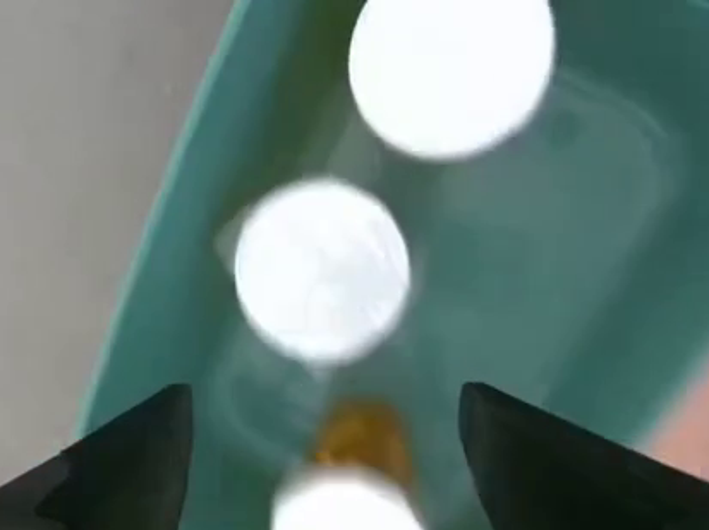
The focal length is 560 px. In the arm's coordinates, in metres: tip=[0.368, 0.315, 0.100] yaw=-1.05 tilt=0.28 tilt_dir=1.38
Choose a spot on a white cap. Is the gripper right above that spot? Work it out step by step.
White cap: at (452, 57)
Spot straight below the gripper: (346, 369)
Error right in the picture ≈ 0.022 m
Error up in the picture ≈ 0.071 m
Picture right, in the arm's axes = (cos(yaw), sin(yaw)) = (cos(-1.05), sin(-1.05)) = (0.498, -0.867)
Picture up, in the arm's axes = (-sin(yaw), cos(yaw)) = (0.867, 0.498)
Move = error right × picture right + error up × picture up = 0.022 × (0.498, -0.867) + 0.071 × (0.867, 0.498) = (0.073, 0.016) m
New position = tip + move = (0.368, 0.315) + (0.073, 0.016) = (0.441, 0.331) m
Distance to move = √(0.073² + 0.016²) = 0.075 m
Lined up (within 0.02 m)? 0.075 ≥ 0.02, so no
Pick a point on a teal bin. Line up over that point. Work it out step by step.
Teal bin: at (601, 237)
Spot straight below the gripper: (346, 369)
Error right in the picture ≈ 0.077 m
Error up in the picture ≈ 0.031 m
Picture right, in the arm's axes = (cos(yaw), sin(yaw)) = (cos(-1.05), sin(-1.05)) = (0.498, -0.867)
Picture up, in the arm's axes = (-sin(yaw), cos(yaw)) = (0.867, 0.498)
Move = error right × picture right + error up × picture up = 0.077 × (0.498, -0.867) + 0.031 × (0.867, 0.498) = (0.065, -0.051) m
New position = tip + move = (0.368, 0.315) + (0.065, -0.051) = (0.433, 0.264) m
Distance to move = √(0.065² + (-0.051)²) = 0.083 m
Lined up to begin with (within 0.02 m)? 0.083 ≥ 0.02, so no
